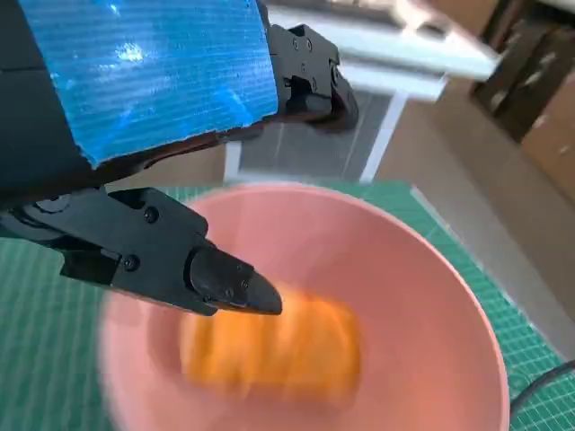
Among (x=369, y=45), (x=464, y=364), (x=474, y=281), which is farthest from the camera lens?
(x=369, y=45)

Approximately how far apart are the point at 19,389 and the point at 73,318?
1.94 inches

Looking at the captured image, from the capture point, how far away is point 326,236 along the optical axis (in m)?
0.247

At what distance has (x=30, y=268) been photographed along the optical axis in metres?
0.263

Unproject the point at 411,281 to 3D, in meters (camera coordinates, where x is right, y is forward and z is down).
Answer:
(0.080, 0.224, 0.041)

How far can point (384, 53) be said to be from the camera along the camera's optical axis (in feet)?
2.874

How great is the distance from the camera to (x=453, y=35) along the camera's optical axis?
1.034 meters

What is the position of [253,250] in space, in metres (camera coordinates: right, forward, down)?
(-0.022, 0.240, 0.023)

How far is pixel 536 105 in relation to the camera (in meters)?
2.452

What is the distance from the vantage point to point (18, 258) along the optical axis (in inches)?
10.51

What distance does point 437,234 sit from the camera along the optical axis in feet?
1.285

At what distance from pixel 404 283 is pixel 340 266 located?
4.5 centimetres

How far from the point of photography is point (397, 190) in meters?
0.444

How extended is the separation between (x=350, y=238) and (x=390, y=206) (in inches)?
7.51

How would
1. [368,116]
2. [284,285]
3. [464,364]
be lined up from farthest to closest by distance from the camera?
[368,116], [284,285], [464,364]

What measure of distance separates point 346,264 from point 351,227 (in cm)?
2.7

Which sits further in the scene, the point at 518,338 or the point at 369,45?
the point at 369,45

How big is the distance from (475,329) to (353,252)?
0.287ft

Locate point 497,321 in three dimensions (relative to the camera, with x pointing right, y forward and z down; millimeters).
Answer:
(188, 312, 93)

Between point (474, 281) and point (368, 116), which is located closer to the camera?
point (474, 281)

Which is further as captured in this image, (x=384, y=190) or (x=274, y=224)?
(x=384, y=190)

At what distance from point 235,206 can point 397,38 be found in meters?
0.835

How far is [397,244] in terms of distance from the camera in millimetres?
229
